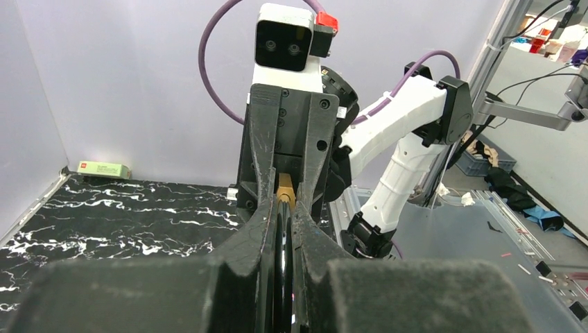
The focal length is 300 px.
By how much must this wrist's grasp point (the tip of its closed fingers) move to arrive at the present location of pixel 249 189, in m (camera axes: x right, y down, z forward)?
(-0.027, -0.003, 0.076)

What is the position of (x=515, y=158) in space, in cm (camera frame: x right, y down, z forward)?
(197.3, -9.4, 257.5)

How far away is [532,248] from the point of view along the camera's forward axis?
0.801 metres

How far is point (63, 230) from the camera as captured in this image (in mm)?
661

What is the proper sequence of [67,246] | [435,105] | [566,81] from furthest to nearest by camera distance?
[566,81] → [67,246] → [435,105]

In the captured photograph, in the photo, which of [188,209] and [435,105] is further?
[188,209]

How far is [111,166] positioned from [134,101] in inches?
7.73

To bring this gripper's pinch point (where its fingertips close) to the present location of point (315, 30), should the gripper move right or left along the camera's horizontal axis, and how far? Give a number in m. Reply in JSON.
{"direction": "right", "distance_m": 0.022}

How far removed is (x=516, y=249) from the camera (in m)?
0.791

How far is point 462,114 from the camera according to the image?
0.443 metres

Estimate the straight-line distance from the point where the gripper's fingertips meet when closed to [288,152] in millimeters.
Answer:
84

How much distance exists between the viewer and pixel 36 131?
72.0 centimetres

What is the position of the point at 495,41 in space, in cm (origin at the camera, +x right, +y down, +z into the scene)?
(46.2, -28.4, 66.1)

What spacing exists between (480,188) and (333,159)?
248.2cm

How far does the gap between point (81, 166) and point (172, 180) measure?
23.3 centimetres

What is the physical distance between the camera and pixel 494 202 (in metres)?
0.957

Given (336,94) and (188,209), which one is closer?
(336,94)

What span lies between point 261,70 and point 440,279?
0.225 m

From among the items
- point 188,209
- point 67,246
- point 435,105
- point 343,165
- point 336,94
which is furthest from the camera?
point 188,209

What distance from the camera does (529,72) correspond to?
2544mm

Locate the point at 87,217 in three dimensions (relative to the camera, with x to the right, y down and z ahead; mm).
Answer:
(-475, 114, 702)

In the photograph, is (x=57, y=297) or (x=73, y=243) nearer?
(x=57, y=297)

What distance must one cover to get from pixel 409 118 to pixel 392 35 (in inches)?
14.13

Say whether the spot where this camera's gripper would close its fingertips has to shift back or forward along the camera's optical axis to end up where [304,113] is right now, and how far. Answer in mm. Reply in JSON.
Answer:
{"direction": "forward", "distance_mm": 77}

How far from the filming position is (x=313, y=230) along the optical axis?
100mm

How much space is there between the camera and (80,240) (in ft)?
2.118

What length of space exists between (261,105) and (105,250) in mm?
601
